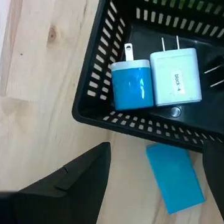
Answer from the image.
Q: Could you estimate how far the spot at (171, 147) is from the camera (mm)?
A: 170 millimetres
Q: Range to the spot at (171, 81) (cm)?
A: 15.7 centimetres
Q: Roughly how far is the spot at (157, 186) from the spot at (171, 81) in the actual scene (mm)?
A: 100 millimetres
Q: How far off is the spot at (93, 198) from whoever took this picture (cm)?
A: 8.0 centimetres
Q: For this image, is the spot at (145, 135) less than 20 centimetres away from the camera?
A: yes
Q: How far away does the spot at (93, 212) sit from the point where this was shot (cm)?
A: 8.1 centimetres
